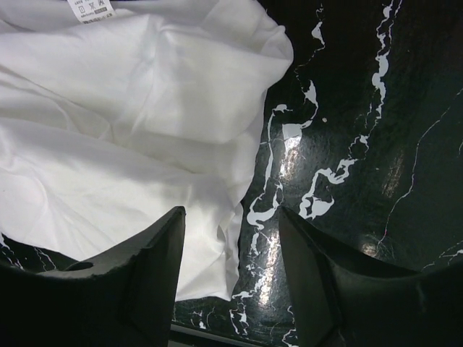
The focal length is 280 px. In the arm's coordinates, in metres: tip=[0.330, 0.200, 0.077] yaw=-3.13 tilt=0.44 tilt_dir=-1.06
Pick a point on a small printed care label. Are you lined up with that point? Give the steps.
Small printed care label: at (89, 11)
Going straight down, the gripper lands at: (247, 172)
Gap right in the image ≈ -0.093 m
Gap up in the image ≈ 0.096 m
Image right, in the arm's axes = (cos(yaw), sin(yaw)) = (cos(-3.13), sin(-3.13)) = (-1.000, -0.012)
Image up, in the arm's axes = (-sin(yaw), cos(yaw)) = (0.012, -1.000)
Move = gap right * image right + gap up * image up = -0.093 * (-1.000, -0.012) + 0.096 * (0.012, -1.000) = (0.094, -0.095) m
Goal = tip + move = (0.330, 0.200) + (0.094, -0.095) = (0.424, 0.105) m
Distance to move = sqrt(0.094^2 + (-0.095)^2) = 0.134 m
Lined up (within 0.02 m)? 0.134 >= 0.02, so no
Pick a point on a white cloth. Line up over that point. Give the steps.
White cloth: at (131, 111)
Going straight down, the gripper lands at: (247, 172)
Gap right in the image ≈ -0.073 m
Gap up in the image ≈ 0.040 m
Image right, in the arm's axes = (cos(yaw), sin(yaw)) = (cos(-3.13), sin(-3.13)) = (-1.000, -0.012)
Image up, in the arm's axes = (-sin(yaw), cos(yaw)) = (0.012, -1.000)
Move = gap right * image right + gap up * image up = -0.073 * (-1.000, -0.012) + 0.040 * (0.012, -1.000) = (0.073, -0.039) m
Goal = tip + move = (0.330, 0.200) + (0.073, -0.039) = (0.403, 0.161) m
Distance to move = sqrt(0.073^2 + (-0.039)^2) = 0.083 m
Lined up before the move (within 0.02 m)? 0.083 >= 0.02, so no
